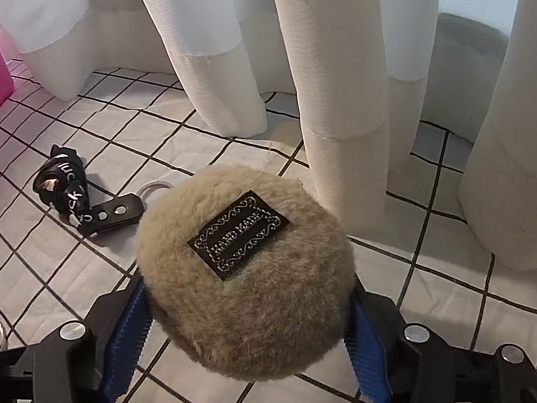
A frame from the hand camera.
The physical width of the black sewn label comes out to 16 millimetres.
The distance from the camera to the black sewn label is 96 millimetres.
The object referred to as the black sewn label is roughly 24 millimetres long.
